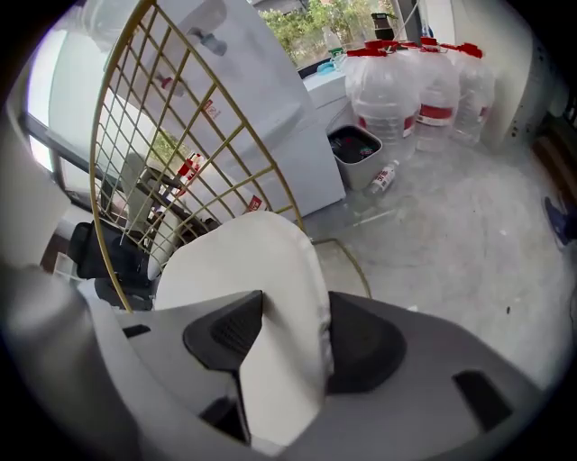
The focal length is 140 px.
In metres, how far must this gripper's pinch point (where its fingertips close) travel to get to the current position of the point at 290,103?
0.351

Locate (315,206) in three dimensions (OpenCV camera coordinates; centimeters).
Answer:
(10.0, -8.4, 58.1)

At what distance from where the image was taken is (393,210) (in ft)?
1.596

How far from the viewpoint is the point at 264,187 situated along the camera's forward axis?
0.443 meters

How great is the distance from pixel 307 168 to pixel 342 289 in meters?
0.450

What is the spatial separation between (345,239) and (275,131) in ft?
1.487

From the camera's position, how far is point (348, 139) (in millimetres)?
547

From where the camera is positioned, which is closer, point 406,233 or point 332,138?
point 406,233

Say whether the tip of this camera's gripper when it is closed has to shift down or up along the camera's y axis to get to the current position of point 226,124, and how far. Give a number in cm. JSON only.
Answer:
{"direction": "up", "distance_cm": 29.4}

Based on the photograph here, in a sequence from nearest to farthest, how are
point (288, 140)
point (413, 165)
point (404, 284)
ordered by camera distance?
point (288, 140) < point (404, 284) < point (413, 165)

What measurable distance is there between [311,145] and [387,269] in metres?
0.499

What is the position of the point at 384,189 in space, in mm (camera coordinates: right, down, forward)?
(396, -156, 508)

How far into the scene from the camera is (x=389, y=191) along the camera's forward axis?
20.29 inches

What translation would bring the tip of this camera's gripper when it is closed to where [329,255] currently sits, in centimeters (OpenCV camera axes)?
(15.8, 6.6, 42.5)

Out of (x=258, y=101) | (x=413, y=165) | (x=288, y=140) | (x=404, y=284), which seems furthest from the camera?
(x=413, y=165)

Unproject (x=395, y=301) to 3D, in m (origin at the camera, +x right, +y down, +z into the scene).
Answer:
(0.375, 0.274, 0.386)

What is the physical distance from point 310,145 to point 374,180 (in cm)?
34.8

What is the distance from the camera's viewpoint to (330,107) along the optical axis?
1.663 ft

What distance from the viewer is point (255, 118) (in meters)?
0.261

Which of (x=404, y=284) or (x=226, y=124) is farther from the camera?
(x=404, y=284)

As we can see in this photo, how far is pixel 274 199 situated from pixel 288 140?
222 mm

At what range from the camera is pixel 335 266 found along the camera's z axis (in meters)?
0.509

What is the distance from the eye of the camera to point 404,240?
437mm

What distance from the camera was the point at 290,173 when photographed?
1.355ft

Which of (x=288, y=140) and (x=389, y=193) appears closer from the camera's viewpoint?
(x=288, y=140)

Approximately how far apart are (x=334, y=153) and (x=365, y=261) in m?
0.475

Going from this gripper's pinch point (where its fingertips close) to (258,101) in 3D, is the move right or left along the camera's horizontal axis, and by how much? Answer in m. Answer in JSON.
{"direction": "left", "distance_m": 0.067}
